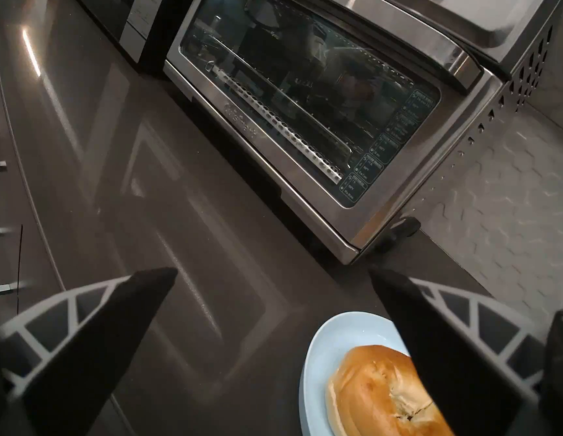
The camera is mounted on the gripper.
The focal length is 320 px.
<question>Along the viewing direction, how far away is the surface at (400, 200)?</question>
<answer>Looks like 273 millimeters.</answer>
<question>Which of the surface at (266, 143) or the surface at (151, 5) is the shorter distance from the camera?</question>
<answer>Pretty sure it's the surface at (266, 143).</answer>
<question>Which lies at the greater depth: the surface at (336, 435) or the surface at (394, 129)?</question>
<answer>The more distant is the surface at (394, 129).</answer>
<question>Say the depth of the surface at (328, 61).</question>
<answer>That's 290 millimeters.</answer>
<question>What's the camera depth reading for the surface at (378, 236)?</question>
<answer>I'd estimate 302 millimeters.</answer>
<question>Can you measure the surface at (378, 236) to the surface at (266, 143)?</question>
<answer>approx 153 millimeters</answer>
